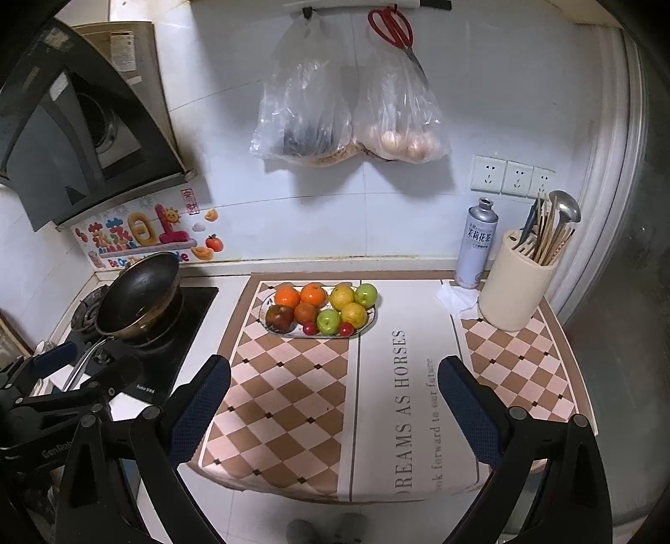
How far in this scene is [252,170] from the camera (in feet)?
1.836

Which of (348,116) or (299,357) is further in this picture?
(299,357)

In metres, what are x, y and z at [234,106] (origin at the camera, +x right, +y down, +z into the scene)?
(-0.220, -0.393, 0.445)

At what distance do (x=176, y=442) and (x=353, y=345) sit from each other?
509 millimetres

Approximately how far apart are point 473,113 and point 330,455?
0.739 m

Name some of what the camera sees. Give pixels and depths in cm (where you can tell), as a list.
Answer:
- oval white plate [264, 307]
- spray can [478, 243]: 55.1 cm
- beige utensil holder [515, 289]: 45.7 cm
- black wok [138, 295]: 63.4 cm

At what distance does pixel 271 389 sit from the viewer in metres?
0.491

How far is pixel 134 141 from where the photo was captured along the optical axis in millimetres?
397

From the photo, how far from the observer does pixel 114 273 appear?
83.6 centimetres

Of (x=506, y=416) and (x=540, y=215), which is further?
(x=540, y=215)

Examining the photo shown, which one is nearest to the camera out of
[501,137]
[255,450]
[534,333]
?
[255,450]

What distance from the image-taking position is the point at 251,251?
2.408ft

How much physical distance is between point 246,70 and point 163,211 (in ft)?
1.574

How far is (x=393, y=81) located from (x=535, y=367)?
0.658m

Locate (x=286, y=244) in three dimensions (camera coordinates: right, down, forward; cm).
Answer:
(-13.1, -11.0, 70.9)

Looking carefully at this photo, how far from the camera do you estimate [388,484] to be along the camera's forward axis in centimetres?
33.1

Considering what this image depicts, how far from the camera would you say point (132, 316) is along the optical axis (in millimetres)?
587

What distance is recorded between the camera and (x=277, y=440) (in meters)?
0.409
